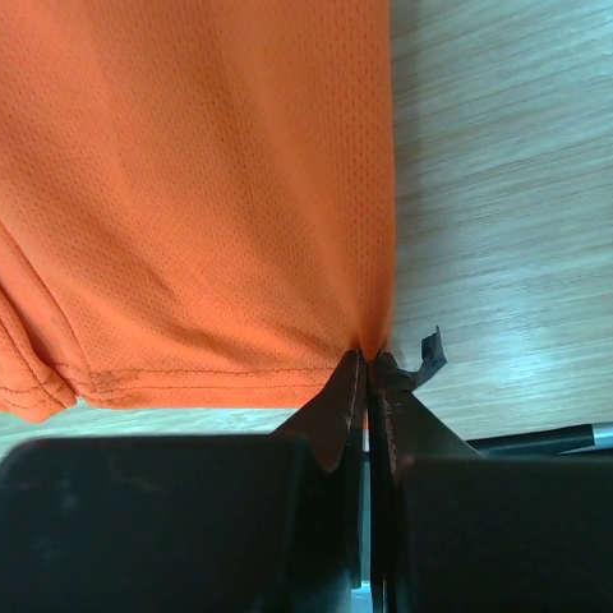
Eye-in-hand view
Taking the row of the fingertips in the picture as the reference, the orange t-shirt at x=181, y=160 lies above it.
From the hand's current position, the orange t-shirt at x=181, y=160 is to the left.
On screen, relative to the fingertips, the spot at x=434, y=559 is lower.
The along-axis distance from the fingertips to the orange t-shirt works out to 24 mm.
